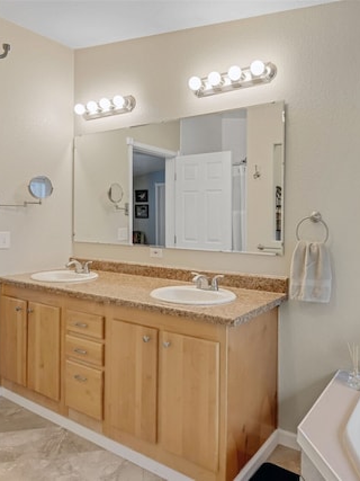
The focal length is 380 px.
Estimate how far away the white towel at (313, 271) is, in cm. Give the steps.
Edges: (310, 242), (310, 302)
True size ≈ 32.6 cm
Size in pixels = 302 - 242 = 60 px
Distance from the camera = focal length · true size / size in pixels = 380 · 32.6 / 60 = 206.5 cm
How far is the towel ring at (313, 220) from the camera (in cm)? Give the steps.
Edges: (295, 229), (329, 229)
True size ≈ 19.2 cm
Size in pixels = 329 - 295 = 34 px
Distance from the camera = focal length · true size / size in pixels = 380 · 19.2 / 34 = 214.6 cm
